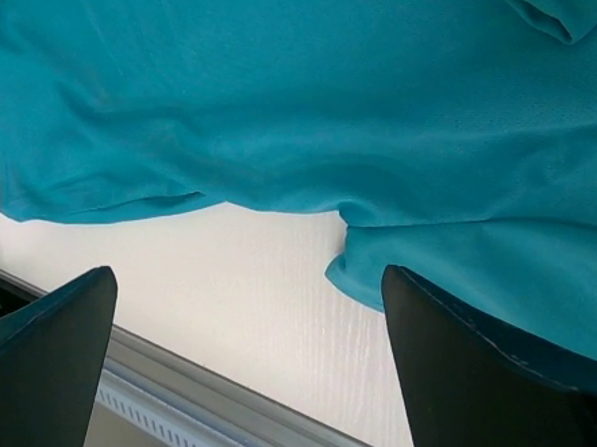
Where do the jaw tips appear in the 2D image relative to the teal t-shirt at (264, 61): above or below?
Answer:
Below
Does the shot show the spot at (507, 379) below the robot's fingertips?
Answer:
Yes
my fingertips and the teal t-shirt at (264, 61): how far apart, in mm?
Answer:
Approximately 153 mm
